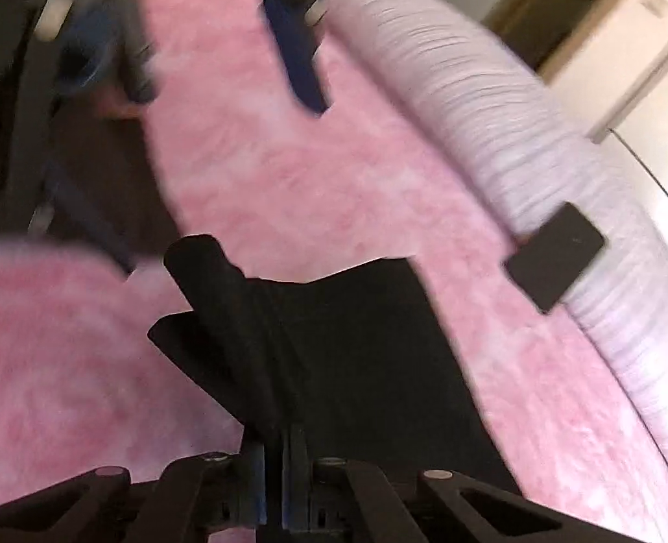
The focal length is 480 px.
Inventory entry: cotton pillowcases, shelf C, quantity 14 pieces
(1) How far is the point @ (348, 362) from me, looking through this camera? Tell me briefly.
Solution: Estimated at 241 mm.
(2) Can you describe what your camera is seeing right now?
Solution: I'm looking down at a soft pink surface with a mottled pattern, and a folded piece of black fabric is at my gripper. A long, pale, ruffled cushion-like roll runs along the right side with a dark flat rectangular object against it. More dark items are at the upper left, partly out of view.
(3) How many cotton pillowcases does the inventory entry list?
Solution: The entry lists 14 pieces.
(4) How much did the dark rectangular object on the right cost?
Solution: I can't tell its price from the photo.
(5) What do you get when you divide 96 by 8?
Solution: 96 divided by 8 is 12.
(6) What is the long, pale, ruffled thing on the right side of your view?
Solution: It looks like a padded bolster or cushion-like roll along the edge of the pink surface.
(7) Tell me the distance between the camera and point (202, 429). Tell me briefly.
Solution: Roughly 175 mm.
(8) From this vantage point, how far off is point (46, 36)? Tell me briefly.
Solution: 106 mm.
